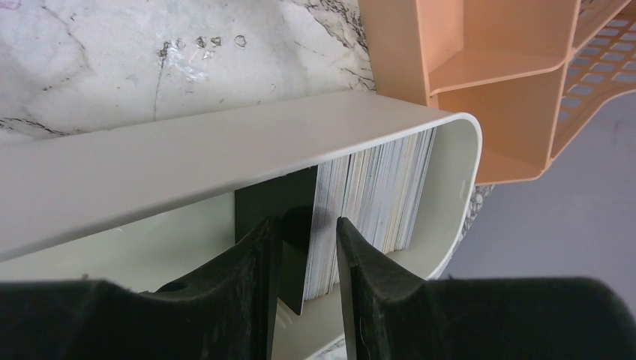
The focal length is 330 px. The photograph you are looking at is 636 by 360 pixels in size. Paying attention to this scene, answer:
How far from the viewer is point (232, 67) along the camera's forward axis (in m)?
0.156

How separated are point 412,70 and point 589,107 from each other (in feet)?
0.579

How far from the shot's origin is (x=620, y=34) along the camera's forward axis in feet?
1.036

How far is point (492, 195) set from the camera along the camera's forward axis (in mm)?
446

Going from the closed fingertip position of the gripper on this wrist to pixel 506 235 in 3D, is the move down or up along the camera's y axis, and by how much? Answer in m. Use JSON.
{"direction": "down", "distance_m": 0.050}

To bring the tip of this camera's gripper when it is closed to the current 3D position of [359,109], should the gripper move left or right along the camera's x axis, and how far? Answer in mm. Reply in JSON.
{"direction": "right", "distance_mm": 25}

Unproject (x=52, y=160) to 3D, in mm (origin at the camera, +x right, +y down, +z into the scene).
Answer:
(-86, -7, 104)

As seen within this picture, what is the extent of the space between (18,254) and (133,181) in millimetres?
30

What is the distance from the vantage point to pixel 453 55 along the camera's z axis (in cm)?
21.5

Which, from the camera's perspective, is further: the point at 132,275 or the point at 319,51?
the point at 319,51

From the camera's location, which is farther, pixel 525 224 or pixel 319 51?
pixel 525 224

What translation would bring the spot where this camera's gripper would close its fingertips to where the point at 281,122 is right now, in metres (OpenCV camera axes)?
(-0.011, -0.044, -0.010)

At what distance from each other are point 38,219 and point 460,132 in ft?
0.571

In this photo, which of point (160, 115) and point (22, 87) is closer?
point (22, 87)

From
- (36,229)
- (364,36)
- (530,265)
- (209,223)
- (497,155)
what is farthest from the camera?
(530,265)

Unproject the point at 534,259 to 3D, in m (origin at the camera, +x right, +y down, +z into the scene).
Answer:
(0.260, 0.094, 0.391)

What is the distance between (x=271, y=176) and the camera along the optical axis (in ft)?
0.317

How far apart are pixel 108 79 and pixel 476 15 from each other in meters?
0.206

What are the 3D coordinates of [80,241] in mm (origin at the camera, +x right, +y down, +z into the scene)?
(-105, 26, 141)

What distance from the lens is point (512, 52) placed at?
19.6 centimetres

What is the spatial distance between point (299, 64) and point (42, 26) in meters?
0.109

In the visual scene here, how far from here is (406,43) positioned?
0.582 ft

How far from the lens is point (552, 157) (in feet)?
0.756

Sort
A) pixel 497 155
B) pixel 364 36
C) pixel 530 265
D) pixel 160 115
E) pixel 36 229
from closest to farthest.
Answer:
1. pixel 36 229
2. pixel 160 115
3. pixel 364 36
4. pixel 497 155
5. pixel 530 265

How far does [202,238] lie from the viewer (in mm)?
178

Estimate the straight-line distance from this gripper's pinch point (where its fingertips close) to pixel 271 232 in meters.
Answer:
0.031

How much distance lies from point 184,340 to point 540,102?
233mm
